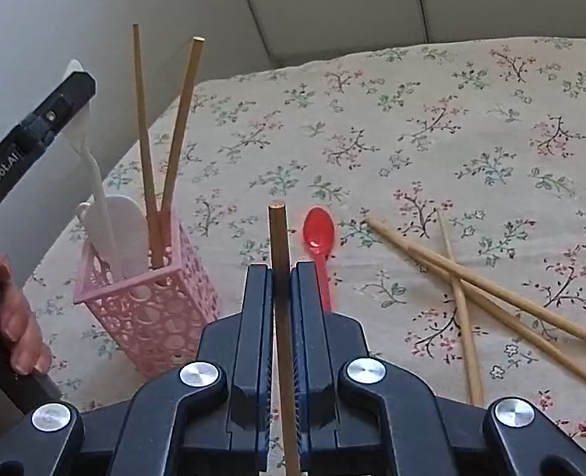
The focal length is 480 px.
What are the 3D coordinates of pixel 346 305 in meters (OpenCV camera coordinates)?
(0.040, 0.052, 0.360)

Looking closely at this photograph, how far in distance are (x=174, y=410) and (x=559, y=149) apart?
1.370 ft

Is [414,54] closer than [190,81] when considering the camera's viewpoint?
No

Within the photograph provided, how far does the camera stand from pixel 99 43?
2.141 feet

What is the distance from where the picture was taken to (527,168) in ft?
1.249

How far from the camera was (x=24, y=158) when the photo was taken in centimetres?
18.8

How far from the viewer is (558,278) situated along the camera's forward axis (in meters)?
0.309

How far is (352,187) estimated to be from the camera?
434 mm

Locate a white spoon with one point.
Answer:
(118,227)

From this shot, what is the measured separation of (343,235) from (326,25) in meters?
0.786

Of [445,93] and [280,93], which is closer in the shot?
[445,93]

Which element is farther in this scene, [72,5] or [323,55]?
[323,55]

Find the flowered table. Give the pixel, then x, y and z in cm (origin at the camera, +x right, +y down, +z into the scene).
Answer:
(531,130), at (22.6, -9.3, 40.2)

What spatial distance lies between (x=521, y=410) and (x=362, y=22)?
1.058m

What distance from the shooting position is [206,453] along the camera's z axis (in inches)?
2.61

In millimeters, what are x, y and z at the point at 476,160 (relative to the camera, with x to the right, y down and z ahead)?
(166, -66, 405)

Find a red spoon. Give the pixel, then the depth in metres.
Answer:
(319, 247), 0.397 metres

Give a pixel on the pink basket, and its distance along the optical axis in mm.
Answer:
(150, 297), 300 mm

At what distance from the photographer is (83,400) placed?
35.7 cm

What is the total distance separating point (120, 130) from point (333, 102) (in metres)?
0.387

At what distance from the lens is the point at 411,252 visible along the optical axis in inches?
14.33
